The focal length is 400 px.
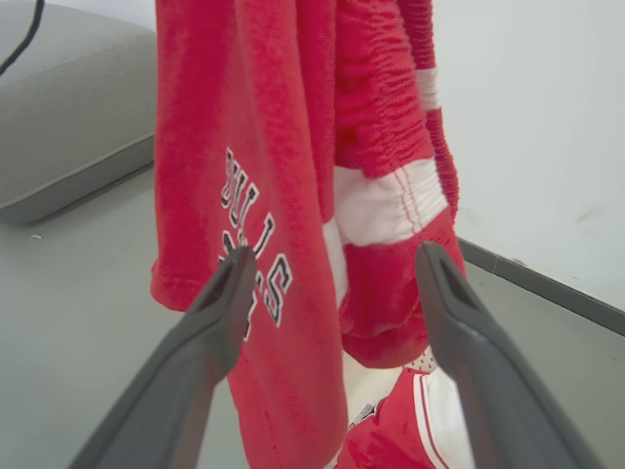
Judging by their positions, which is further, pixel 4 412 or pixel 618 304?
pixel 618 304

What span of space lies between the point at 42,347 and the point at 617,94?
808 millimetres

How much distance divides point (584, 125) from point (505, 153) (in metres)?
0.117

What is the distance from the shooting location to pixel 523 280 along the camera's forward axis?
69.2 cm

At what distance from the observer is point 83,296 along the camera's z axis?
25.21 inches

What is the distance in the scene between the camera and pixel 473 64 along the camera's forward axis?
0.579m

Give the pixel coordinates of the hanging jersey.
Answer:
(249,114)

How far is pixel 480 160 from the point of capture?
646 mm

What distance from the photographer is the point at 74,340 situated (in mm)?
575

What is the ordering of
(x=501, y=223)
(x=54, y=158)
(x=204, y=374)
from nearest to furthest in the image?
(x=204, y=374) → (x=501, y=223) → (x=54, y=158)

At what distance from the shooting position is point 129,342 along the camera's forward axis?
0.568m

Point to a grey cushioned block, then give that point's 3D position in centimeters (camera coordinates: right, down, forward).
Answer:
(38,114), at (-48.7, -21.4, 71.5)

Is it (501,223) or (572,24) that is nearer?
(572,24)

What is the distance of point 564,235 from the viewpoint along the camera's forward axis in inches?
23.32

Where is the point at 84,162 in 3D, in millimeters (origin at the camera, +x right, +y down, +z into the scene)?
(-456, -145, 814)

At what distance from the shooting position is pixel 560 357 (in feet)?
1.888

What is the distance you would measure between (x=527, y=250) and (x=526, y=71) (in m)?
0.282

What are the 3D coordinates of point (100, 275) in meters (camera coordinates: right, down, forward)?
(-0.353, 0.068, 0.674)

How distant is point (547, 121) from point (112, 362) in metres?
0.667
